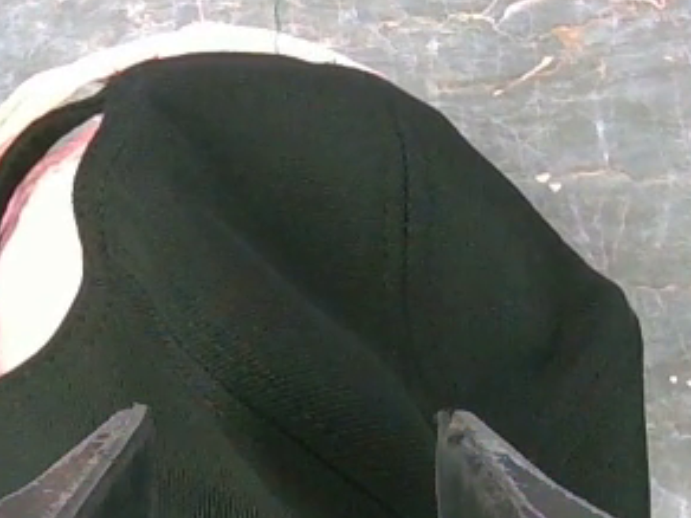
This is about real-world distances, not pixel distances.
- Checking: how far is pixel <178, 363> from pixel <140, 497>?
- ~42mm
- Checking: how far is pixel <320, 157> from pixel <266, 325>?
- ~44mm
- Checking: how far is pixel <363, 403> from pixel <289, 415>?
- ~13mm
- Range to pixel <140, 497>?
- Roughly 128mm from the viewpoint.
